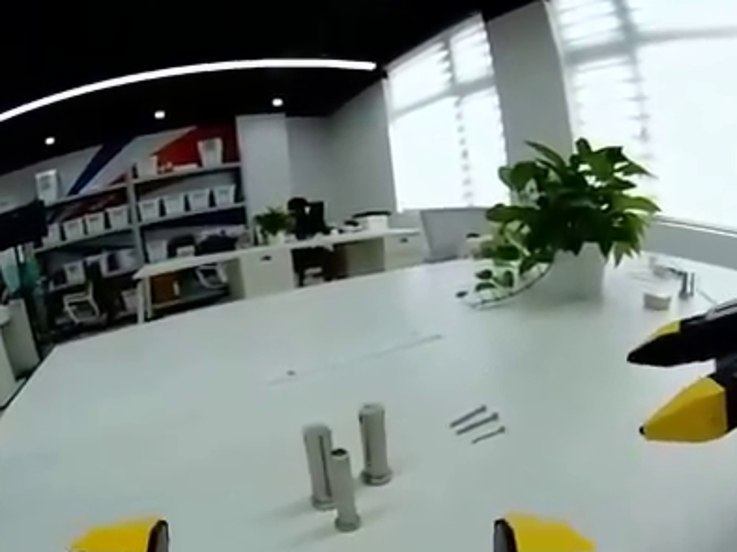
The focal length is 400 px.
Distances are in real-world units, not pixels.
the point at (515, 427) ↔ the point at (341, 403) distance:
19.4cm
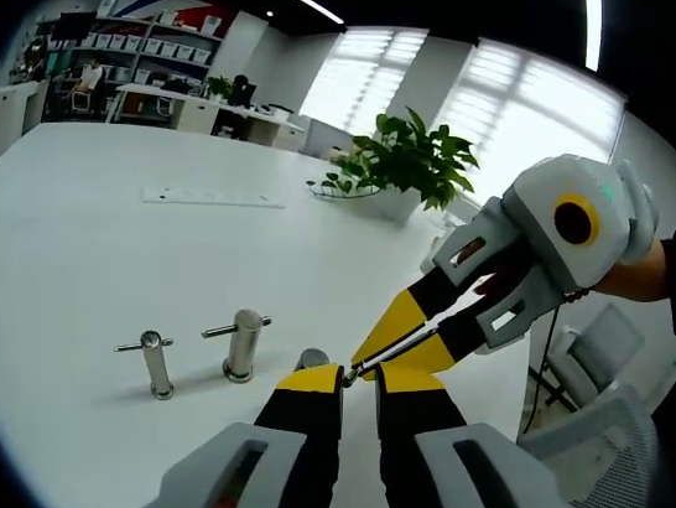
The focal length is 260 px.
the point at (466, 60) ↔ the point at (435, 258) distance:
315.7cm
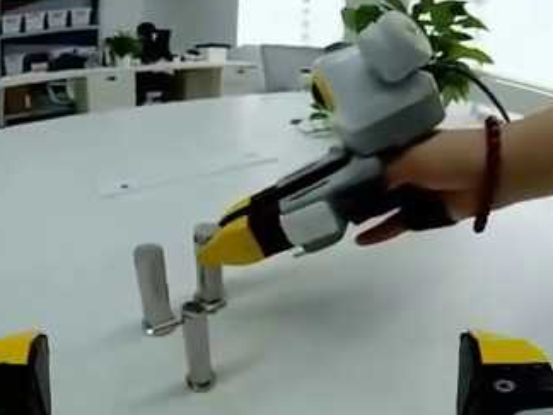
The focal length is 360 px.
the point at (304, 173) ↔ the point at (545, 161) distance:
16.3cm
